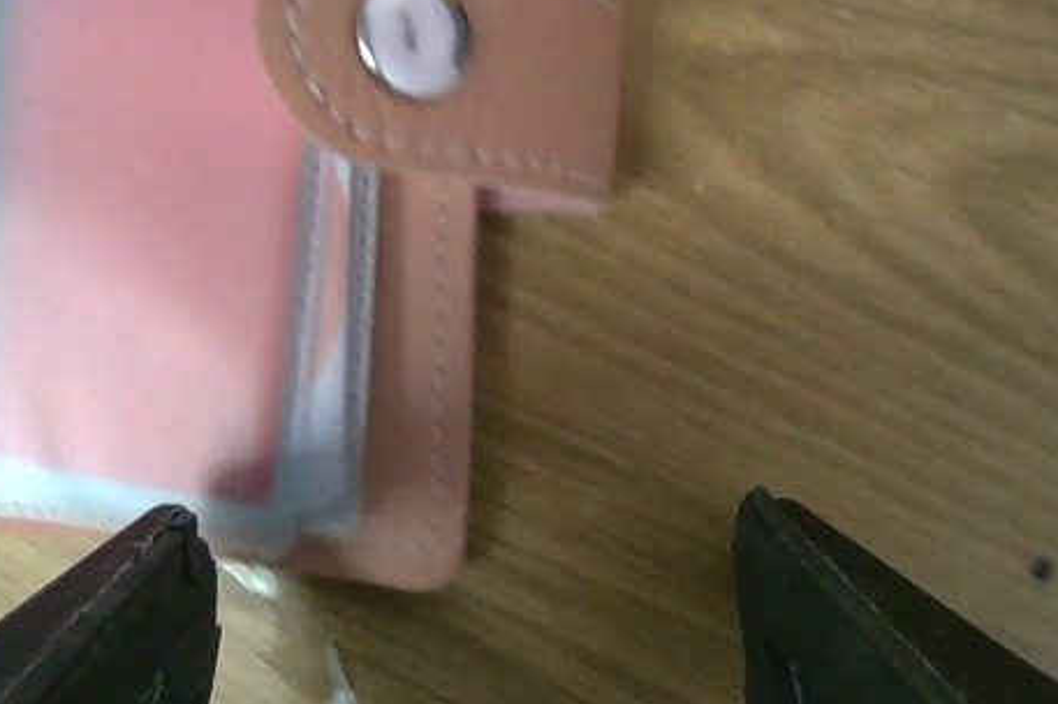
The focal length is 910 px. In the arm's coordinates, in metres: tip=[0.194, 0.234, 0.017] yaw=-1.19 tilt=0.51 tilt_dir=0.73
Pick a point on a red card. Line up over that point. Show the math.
Red card: at (144, 33)
Going straight down, the gripper lands at: (487, 535)
Error right in the image ≈ -0.037 m
Error up in the image ≈ 0.057 m
Image right, in the arm's axes = (cos(yaw), sin(yaw)) = (cos(-1.19), sin(-1.19)) = (0.372, -0.928)
Image up, in the arm's axes = (-sin(yaw), cos(yaw)) = (0.928, 0.372)
Move = error right * image right + error up * image up = -0.037 * (0.372, -0.928) + 0.057 * (0.928, 0.372) = (0.039, 0.056) m
New position = tip + move = (0.194, 0.234) + (0.039, 0.056) = (0.233, 0.290) m
Distance to move = sqrt(0.039^2 + 0.056^2) = 0.068 m
Lined up already (within 0.02 m)? 0.068 >= 0.02, so no
